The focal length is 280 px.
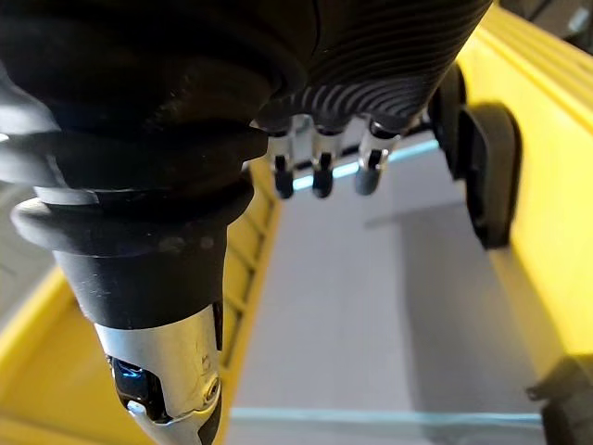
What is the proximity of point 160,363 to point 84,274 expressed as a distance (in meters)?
0.032

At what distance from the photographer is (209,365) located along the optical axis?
0.292ft

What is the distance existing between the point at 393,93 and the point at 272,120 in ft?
0.145

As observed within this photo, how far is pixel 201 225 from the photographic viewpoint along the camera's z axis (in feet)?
0.202

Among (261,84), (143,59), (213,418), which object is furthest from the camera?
(213,418)

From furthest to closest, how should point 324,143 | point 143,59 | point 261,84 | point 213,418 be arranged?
point 324,143 → point 213,418 → point 261,84 → point 143,59

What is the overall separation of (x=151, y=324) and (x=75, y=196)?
0.036m

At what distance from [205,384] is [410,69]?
118 mm

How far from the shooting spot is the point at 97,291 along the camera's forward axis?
0.217ft

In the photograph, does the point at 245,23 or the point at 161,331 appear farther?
the point at 161,331

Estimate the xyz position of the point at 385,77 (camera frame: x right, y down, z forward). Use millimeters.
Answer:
(30, -50, 90)

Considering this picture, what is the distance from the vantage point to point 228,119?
6.1cm

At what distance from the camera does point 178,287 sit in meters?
0.068

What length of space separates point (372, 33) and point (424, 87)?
0.035 m

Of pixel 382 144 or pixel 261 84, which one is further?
pixel 382 144

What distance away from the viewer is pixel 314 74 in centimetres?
8.5

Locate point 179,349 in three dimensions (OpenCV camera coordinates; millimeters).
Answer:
(-31, 32, 78)

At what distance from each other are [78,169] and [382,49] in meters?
0.079

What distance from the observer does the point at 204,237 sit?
64 mm

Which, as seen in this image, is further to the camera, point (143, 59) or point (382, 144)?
point (382, 144)

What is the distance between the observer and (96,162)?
0.150 feet

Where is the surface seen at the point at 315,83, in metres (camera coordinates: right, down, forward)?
(0.008, -0.048, 0.090)

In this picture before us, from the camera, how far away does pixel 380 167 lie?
6.62 inches
